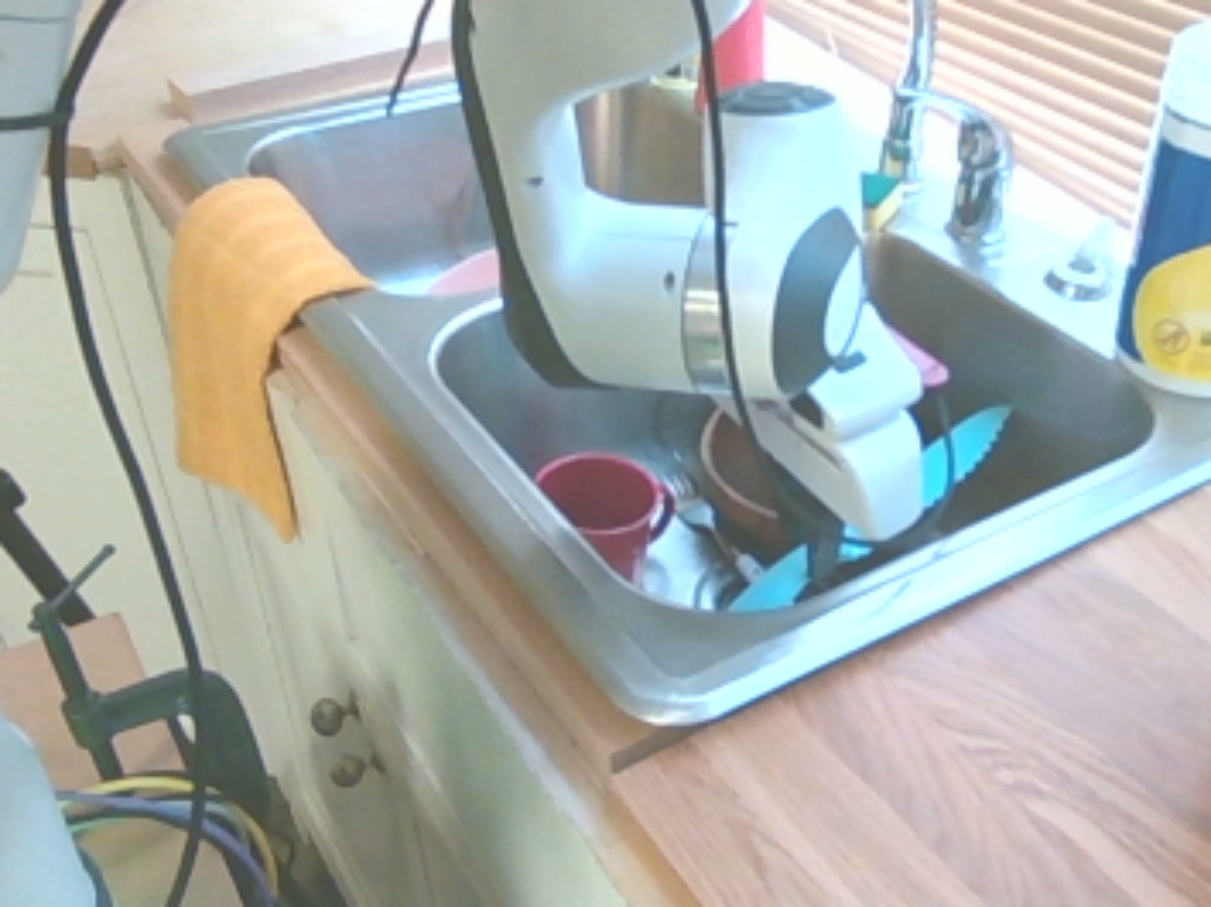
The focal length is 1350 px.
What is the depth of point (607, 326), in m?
0.687
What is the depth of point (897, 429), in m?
0.770
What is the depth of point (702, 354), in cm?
66.3
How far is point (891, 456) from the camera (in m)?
0.767
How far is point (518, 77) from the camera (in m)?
0.580
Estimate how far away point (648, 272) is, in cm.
66.9
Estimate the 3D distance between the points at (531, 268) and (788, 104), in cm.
15.6
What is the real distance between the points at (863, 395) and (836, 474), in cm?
6.7
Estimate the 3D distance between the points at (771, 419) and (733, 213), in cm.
20.8
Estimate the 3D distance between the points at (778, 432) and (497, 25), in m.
0.373
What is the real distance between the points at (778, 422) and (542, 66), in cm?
33.5
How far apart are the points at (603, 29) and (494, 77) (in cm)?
7.9
